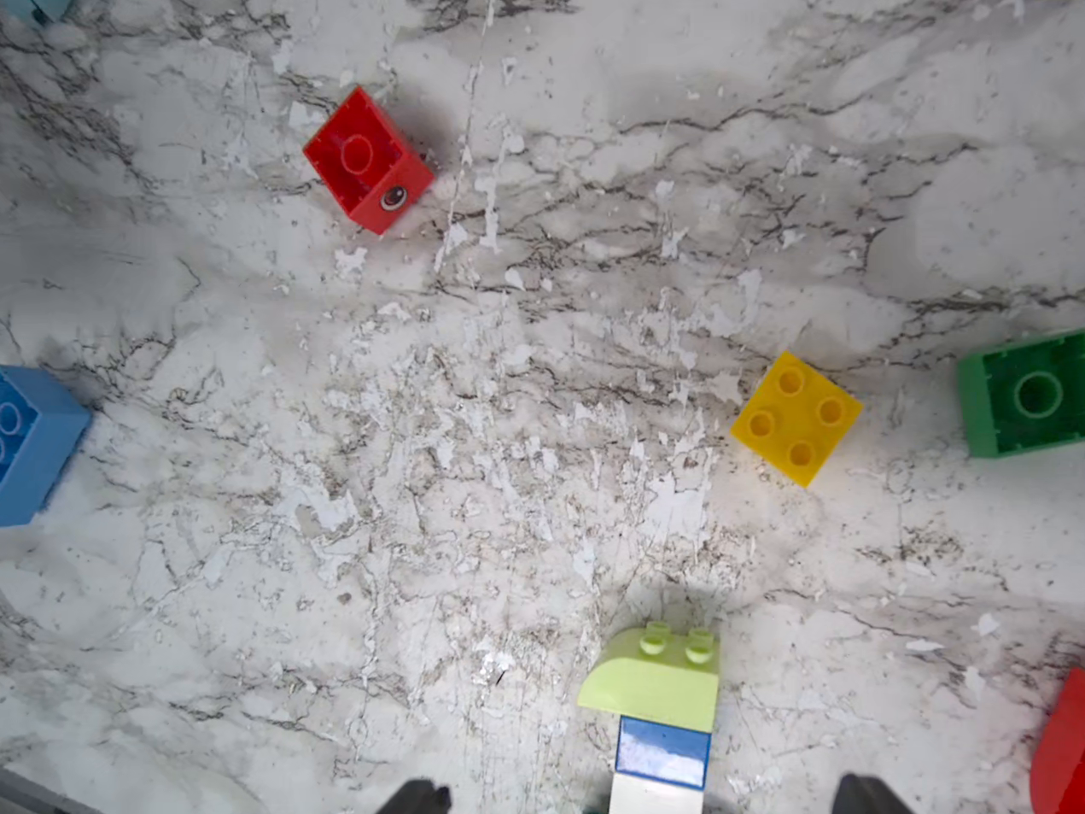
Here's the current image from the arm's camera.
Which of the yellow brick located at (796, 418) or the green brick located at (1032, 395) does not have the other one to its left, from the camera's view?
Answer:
the yellow brick
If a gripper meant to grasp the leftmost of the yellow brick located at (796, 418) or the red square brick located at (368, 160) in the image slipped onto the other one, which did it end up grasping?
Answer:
the yellow brick
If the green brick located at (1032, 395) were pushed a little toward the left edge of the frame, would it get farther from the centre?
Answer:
no
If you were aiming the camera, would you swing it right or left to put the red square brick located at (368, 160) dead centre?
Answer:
left
